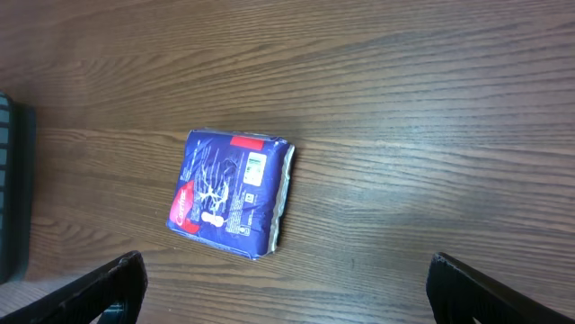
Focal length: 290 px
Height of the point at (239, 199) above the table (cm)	6.2
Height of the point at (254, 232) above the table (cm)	5.9
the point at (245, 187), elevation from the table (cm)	6.0
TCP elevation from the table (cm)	23.7
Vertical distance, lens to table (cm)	32.7
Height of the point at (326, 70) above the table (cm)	0.0
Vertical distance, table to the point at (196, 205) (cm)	6.5
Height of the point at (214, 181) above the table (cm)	6.3
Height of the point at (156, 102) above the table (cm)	0.0
